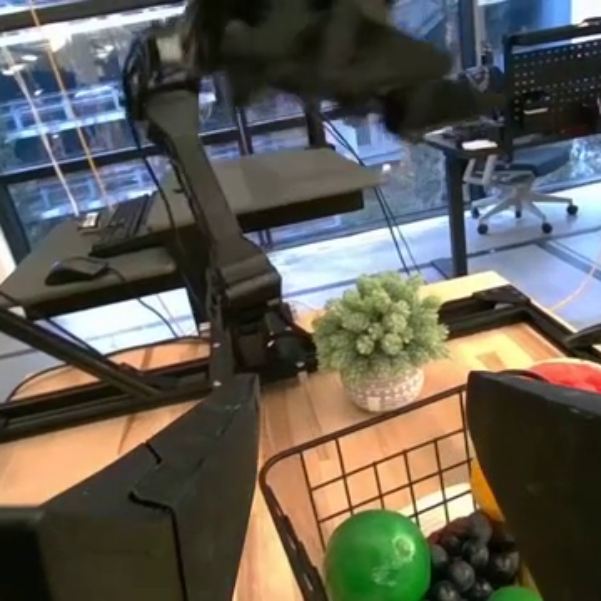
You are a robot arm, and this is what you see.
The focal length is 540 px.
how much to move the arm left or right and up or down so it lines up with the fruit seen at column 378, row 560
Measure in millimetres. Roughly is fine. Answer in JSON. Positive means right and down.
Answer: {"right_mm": 27, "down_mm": 205}
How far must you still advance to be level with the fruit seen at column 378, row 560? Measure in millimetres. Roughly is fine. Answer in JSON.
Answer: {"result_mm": 153}
